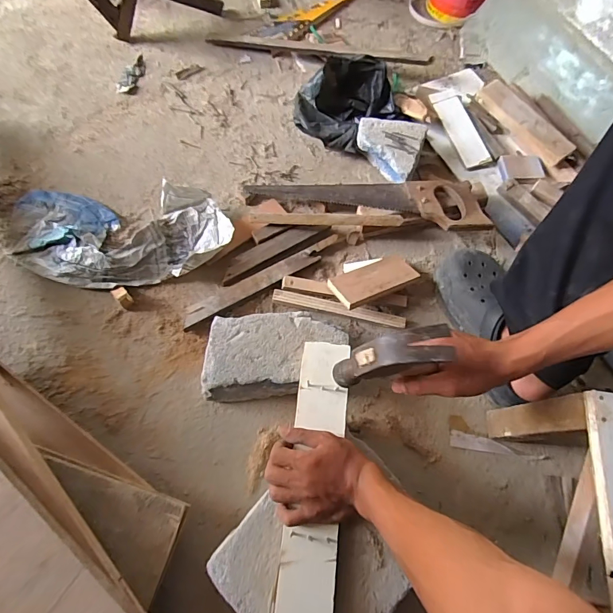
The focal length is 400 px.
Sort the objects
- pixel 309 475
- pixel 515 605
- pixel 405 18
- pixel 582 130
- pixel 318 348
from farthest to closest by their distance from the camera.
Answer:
pixel 405 18 > pixel 582 130 > pixel 318 348 > pixel 309 475 > pixel 515 605

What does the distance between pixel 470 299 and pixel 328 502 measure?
14.82 inches

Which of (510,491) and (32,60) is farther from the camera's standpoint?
(32,60)

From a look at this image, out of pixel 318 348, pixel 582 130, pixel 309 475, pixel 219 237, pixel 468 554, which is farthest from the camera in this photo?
pixel 582 130

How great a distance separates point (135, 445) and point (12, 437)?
15.1 cm

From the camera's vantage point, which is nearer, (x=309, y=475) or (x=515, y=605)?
(x=515, y=605)

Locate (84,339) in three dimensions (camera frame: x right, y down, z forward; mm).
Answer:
(-353, 53, 622)

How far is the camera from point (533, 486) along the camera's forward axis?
594 millimetres

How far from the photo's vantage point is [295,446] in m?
0.493

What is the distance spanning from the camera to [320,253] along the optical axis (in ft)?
2.335

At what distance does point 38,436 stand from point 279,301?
39.1cm

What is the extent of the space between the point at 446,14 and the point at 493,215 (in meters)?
0.562

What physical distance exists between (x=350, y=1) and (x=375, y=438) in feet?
3.355

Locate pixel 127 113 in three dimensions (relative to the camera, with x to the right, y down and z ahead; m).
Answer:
(-0.363, -0.390, 0.800)

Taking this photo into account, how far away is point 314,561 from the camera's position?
46.2 centimetres

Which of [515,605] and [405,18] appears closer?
[515,605]

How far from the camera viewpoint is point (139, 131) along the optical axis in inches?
31.04

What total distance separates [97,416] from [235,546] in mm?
277

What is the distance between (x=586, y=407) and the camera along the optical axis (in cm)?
43.5

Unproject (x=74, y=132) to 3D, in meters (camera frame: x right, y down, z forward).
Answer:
(-0.454, -0.341, 0.771)

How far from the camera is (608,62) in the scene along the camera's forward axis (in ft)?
2.605

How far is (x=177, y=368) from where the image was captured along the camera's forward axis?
0.619 meters

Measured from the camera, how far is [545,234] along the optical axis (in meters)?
0.527
